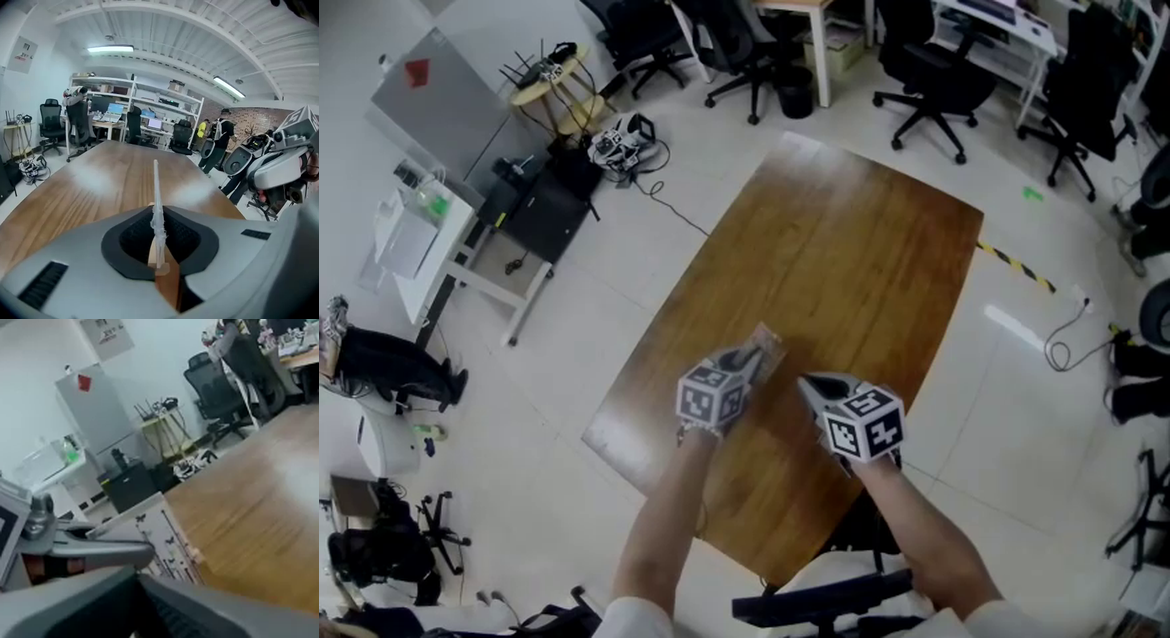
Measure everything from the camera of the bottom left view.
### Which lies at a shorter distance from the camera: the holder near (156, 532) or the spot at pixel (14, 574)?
The spot at pixel (14, 574), it seems.

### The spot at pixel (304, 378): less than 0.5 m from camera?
nope

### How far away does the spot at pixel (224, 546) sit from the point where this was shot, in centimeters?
I'd estimate 29.9 cm.

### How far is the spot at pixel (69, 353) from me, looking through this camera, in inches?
Around 85.4 in.

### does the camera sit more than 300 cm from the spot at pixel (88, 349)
nope

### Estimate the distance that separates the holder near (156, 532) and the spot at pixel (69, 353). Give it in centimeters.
273.5 cm

